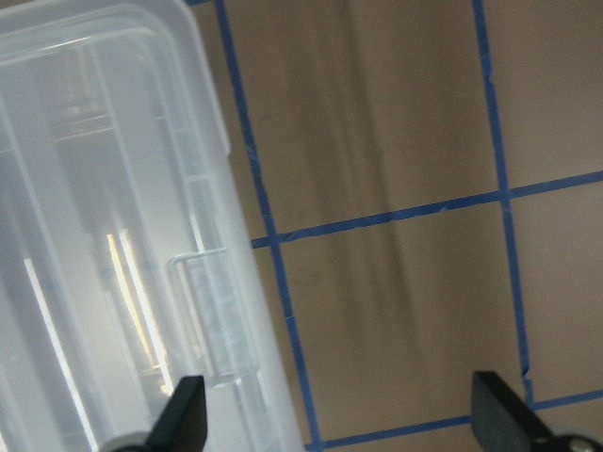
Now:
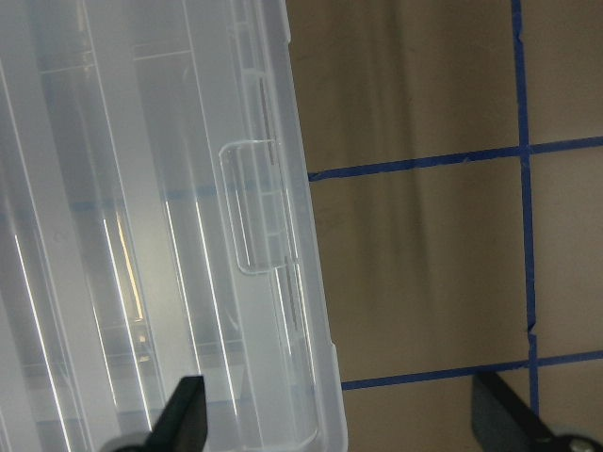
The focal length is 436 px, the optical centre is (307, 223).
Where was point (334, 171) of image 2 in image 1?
[308, 231]
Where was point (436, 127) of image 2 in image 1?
[410, 178]
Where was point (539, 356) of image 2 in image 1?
[536, 400]
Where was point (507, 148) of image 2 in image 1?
[486, 194]
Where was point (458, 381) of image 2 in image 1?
[454, 431]
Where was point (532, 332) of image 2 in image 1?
[527, 377]
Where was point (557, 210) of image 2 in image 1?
[543, 252]
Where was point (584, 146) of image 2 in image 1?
[567, 185]
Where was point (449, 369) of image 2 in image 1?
[443, 420]
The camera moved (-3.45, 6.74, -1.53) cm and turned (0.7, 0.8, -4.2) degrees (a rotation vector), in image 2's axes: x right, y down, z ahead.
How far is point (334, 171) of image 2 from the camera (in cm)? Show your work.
Match in image 1: (308, 231)
Lens distortion: small
Corrected for the turn = (308, 231) rotated by (-0.7, -0.8, 4.2) degrees = (301, 236)
Shift in y = 236 - 171 = 65 px
Pixels from centre = 236 - 223 = 13 px
Depth = (focal length · move down - pixels from centre · move ahead) / shift = (436 · 6.74 - 13 · (-1.53)) / 65 = (2938.64 - (-19.89)) / 65 = 2958.53 / 65 = 45.5 cm
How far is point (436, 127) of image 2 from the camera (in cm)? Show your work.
Match in image 1: (410, 178)
Lens distortion: small
Corrected for the turn = (410, 178) rotated by (-0.7, -0.8, 4.2) degrees = (406, 191)
Shift in y = 191 - 127 = 64 px
Pixels from centre = 191 - 223 = -32 px
Depth = (focal length · move down - pixels from centre · move ahead) / shift = (436 · 6.74 - (-32) · (-1.53)) / 64 = (2938.64 - 48.96) / 64 = 2889.68 / 64 = 45.2 cm
